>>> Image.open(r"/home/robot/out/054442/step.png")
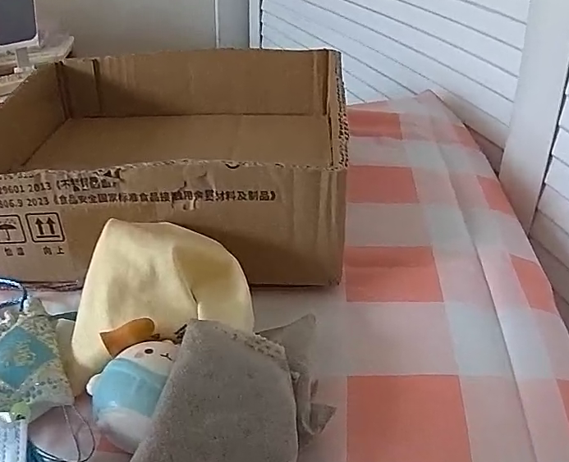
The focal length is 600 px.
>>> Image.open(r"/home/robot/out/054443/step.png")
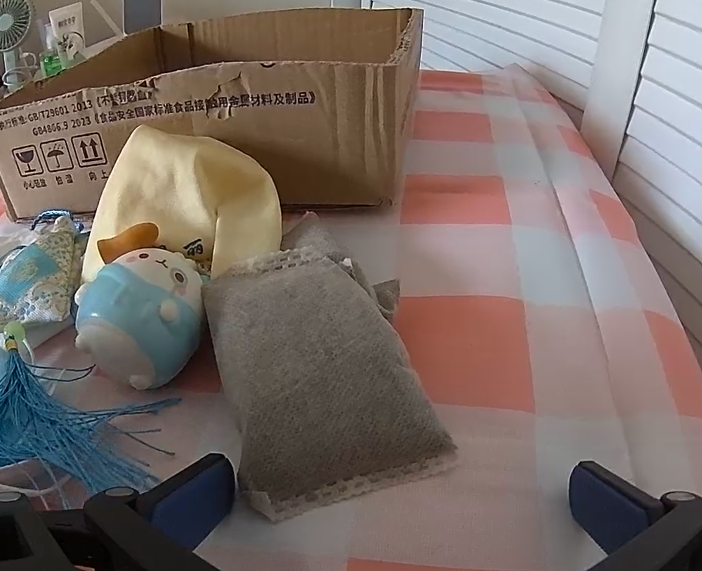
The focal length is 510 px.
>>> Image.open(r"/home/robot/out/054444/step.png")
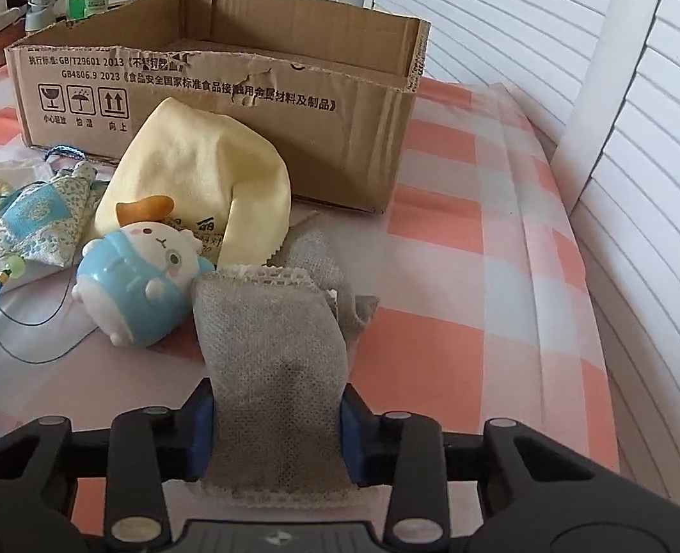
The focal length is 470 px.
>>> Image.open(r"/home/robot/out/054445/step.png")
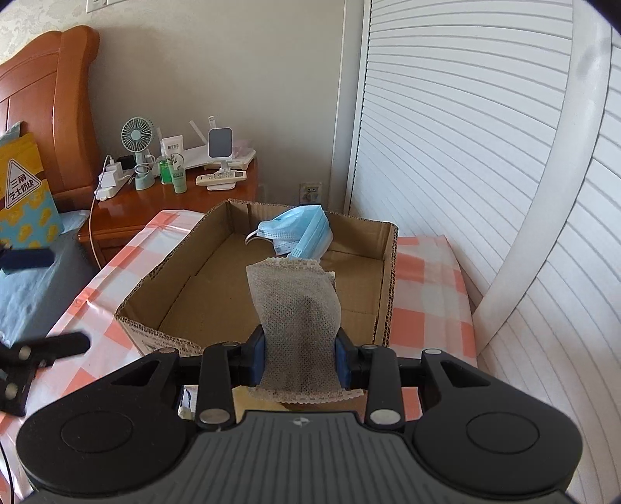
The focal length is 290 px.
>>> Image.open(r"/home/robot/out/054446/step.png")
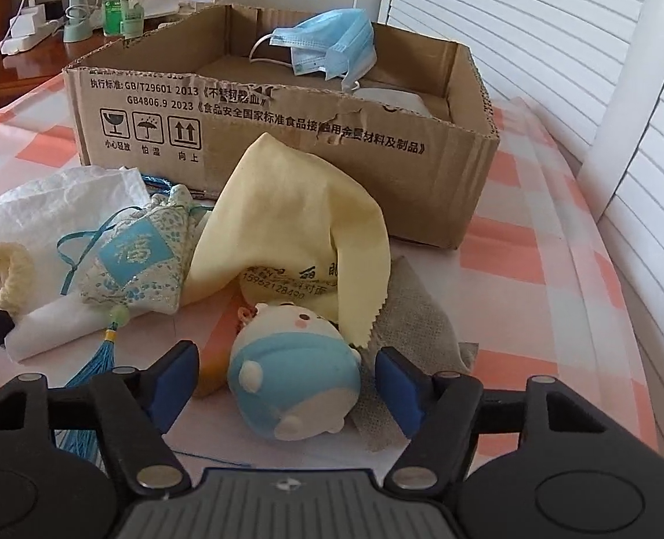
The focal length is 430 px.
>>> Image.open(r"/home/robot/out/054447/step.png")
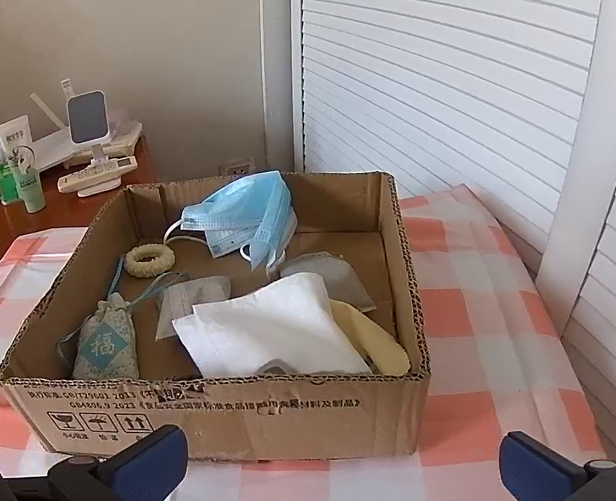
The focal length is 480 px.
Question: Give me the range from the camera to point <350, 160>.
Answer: The camera is 866 millimeters from point <350, 160>.

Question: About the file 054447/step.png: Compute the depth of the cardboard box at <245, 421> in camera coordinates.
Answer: 249 millimeters, roughly.

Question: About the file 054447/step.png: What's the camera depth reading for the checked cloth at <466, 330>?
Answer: It's roughly 363 millimeters from the lens.

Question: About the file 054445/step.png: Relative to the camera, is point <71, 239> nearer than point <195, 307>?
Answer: No

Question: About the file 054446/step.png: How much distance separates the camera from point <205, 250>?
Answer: Depth: 180 millimeters.

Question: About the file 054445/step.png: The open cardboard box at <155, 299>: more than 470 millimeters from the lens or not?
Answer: No

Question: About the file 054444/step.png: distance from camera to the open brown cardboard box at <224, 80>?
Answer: I'd say 222 millimeters.

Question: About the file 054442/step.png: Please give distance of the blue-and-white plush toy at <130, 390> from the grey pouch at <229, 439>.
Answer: Just about 45 millimeters.

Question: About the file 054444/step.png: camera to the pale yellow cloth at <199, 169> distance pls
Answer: Looks like 199 millimeters.

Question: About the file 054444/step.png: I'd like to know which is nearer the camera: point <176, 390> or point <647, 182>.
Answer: Point <176, 390>, by the look of it.

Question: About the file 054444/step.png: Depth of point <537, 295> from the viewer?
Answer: The camera is 244 millimeters from point <537, 295>.

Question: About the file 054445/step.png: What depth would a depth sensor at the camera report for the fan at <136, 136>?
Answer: Somewhere near 654 millimeters.

